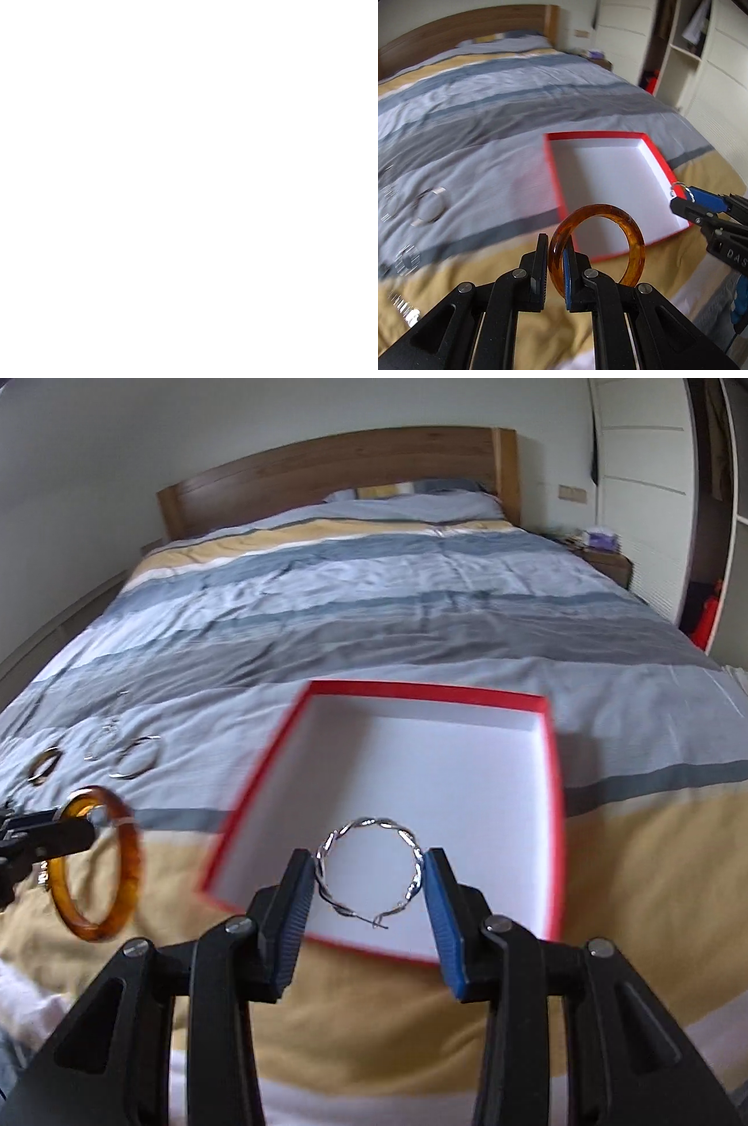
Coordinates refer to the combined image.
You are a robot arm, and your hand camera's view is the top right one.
nearer the camera? pixel [514, 226] or pixel [683, 83]
Answer in JSON.
Answer:
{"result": "pixel [514, 226]"}
Depth reading at pixel [447, 182] (inches)? Answer in JSON.
Answer:
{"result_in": 9.9}
Straight-line distance, pixel [536, 305] to pixel [590, 296] (inches)? Answer in JSON.
Answer:
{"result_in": 1.0}
Depth to pixel [536, 305], please. I need it in inches. Answer in JSON.
Answer:
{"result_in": 2.5}
i need the depth for pixel [590, 296]
I need it in inches. Answer in JSON.
Answer:
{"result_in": 2.6}
Do you think pixel [433, 240] or pixel [558, 115] is closer to the camera? Answer in JSON.
Answer:
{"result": "pixel [433, 240]"}
